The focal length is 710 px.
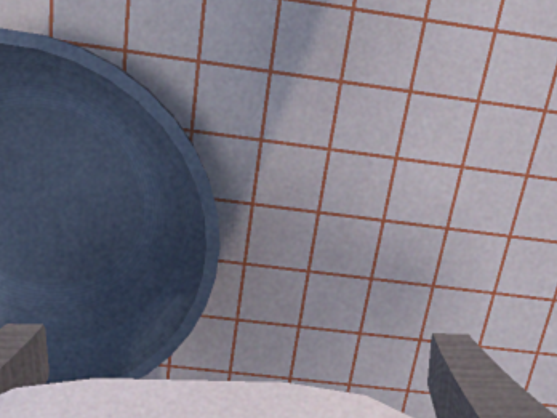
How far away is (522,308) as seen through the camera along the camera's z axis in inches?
7.75

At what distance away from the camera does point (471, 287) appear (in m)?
0.19

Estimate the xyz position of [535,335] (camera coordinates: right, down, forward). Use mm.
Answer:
(74, 36, 200)

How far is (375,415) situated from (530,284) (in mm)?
140

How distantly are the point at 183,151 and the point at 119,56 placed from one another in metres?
0.04

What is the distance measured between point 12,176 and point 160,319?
5.1 centimetres

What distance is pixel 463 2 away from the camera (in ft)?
0.55

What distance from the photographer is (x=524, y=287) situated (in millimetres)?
194

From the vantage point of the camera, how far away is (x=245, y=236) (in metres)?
0.19

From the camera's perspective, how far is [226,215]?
0.610 ft

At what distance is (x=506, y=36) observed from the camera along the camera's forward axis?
16.9cm

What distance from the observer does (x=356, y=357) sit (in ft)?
0.66

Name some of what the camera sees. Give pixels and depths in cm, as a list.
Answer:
- bowl (8, 205): 18.0 cm

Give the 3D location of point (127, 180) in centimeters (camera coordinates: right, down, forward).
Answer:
(-3.8, -0.7, 17.8)
